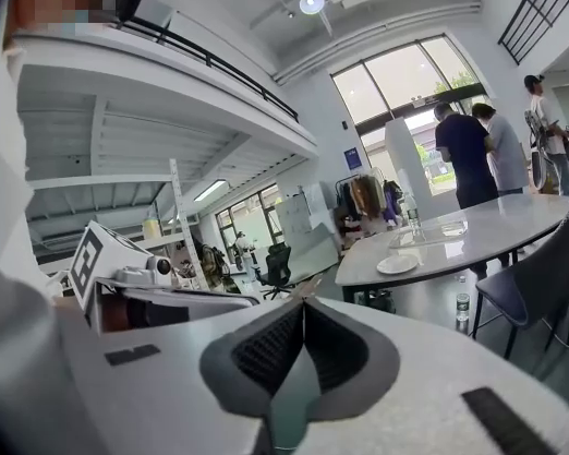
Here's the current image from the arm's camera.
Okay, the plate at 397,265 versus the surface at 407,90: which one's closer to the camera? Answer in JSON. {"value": "plate at 397,265"}
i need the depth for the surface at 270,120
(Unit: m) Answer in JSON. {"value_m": 2.29}
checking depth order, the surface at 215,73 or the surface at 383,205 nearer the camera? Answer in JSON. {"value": "surface at 215,73"}
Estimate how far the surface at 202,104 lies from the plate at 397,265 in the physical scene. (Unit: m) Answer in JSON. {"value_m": 2.07}
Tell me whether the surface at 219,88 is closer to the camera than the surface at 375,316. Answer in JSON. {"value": false}
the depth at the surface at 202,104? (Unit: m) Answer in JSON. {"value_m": 1.36}
